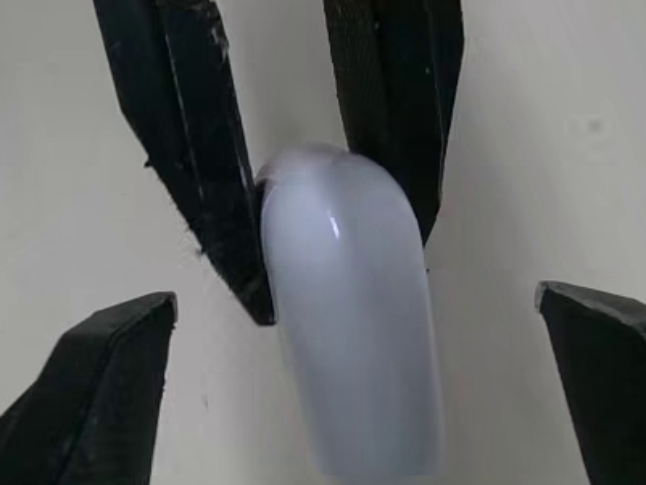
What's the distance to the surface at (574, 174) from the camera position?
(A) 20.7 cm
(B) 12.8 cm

(A)

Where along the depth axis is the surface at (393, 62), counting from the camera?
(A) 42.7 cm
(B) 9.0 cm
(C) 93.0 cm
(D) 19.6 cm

(B)

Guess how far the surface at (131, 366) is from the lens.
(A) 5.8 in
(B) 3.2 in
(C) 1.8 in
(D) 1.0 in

(B)

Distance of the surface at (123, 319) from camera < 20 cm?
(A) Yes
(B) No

(A)

